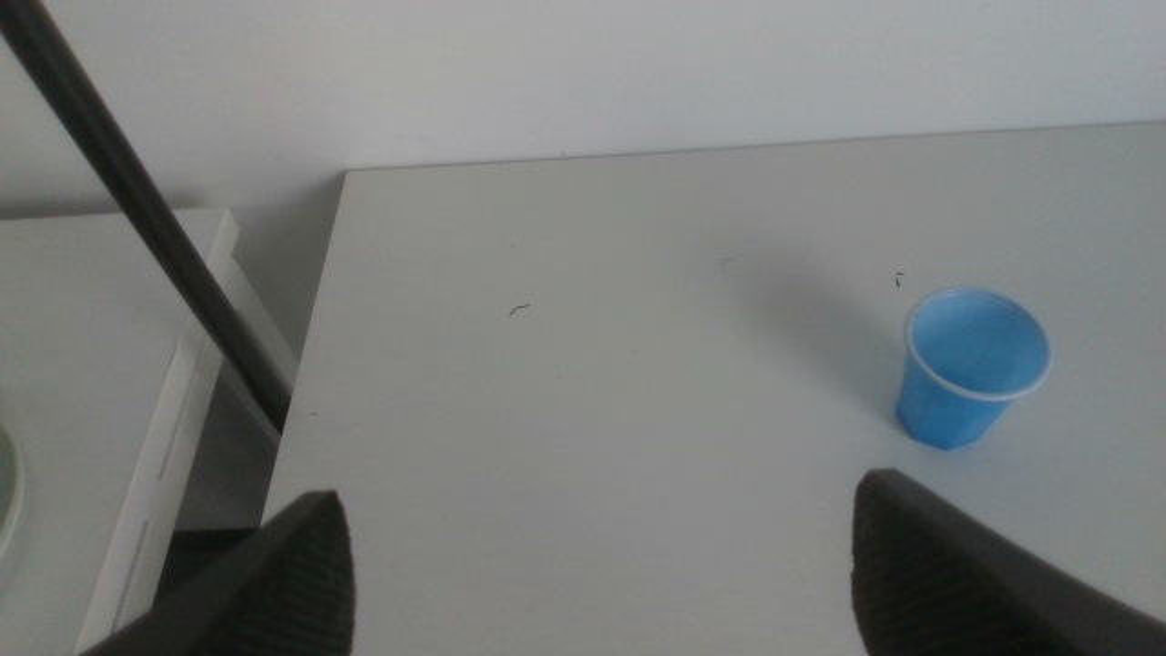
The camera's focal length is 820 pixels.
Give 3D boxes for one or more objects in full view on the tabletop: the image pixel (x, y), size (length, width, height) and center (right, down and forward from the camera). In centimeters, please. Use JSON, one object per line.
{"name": "blue plastic cup", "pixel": [971, 352], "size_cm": [6.6, 6.3, 7.3], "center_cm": [20.8, 2.8, 45.7]}

